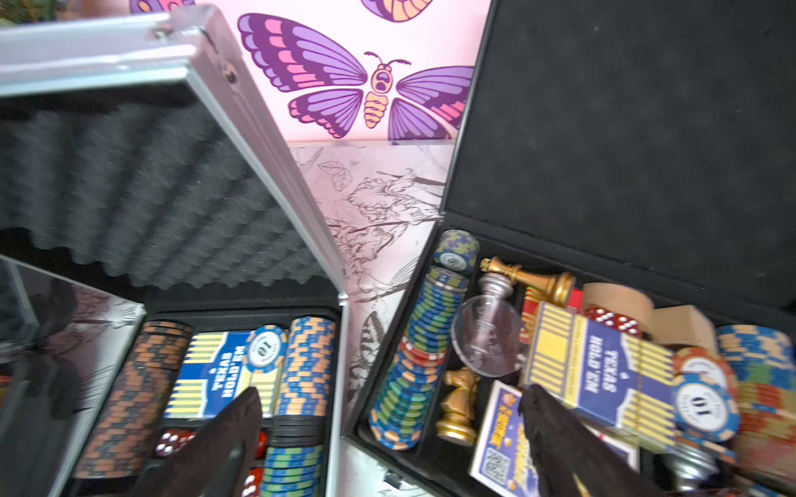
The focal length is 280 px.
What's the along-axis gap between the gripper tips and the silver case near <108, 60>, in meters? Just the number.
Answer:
0.037
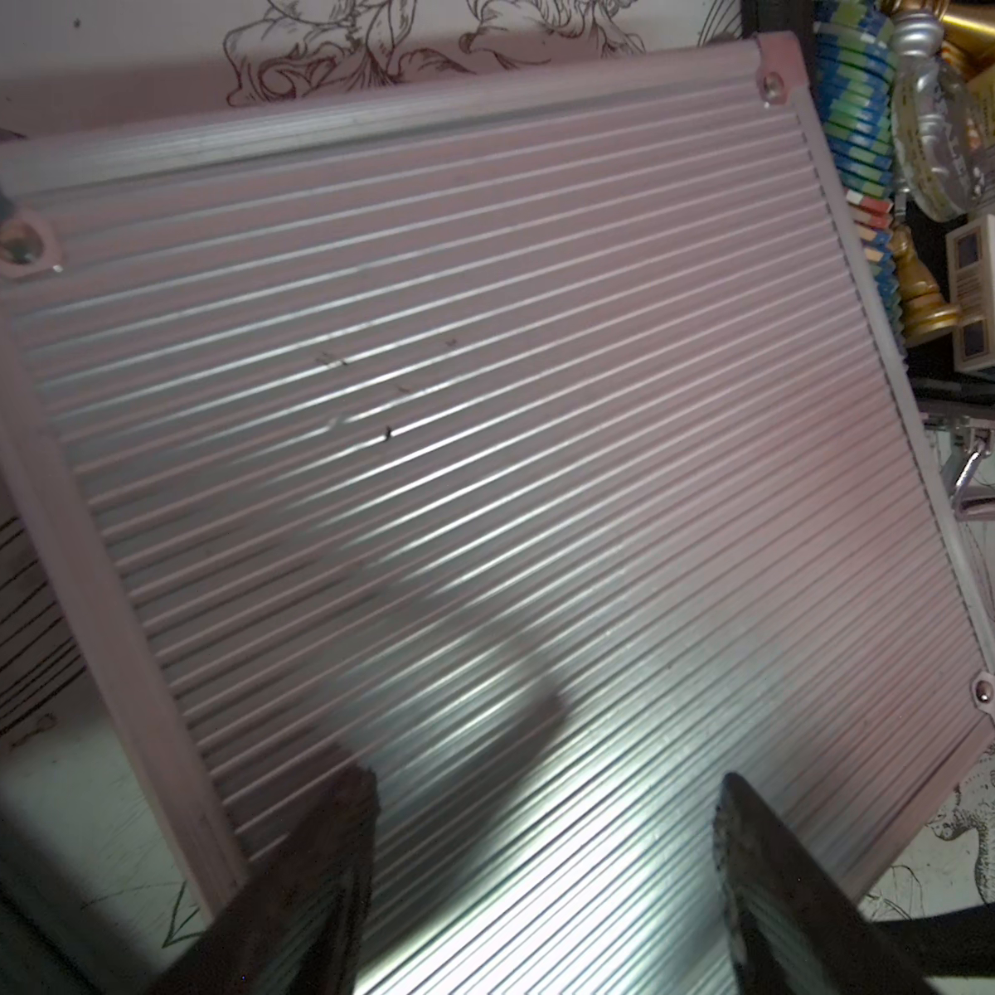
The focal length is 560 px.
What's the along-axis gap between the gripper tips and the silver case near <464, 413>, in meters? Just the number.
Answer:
0.045
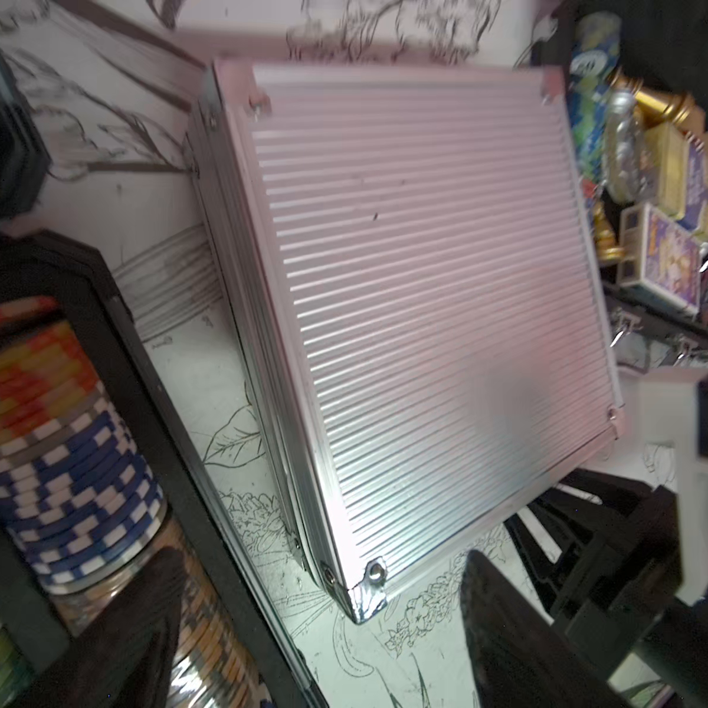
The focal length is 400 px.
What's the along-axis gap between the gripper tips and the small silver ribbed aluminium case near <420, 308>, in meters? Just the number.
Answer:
0.102
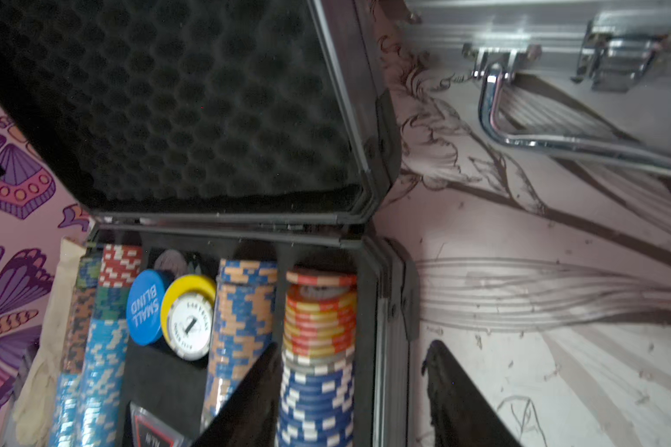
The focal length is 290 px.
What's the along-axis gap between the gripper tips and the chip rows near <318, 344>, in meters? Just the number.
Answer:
0.027
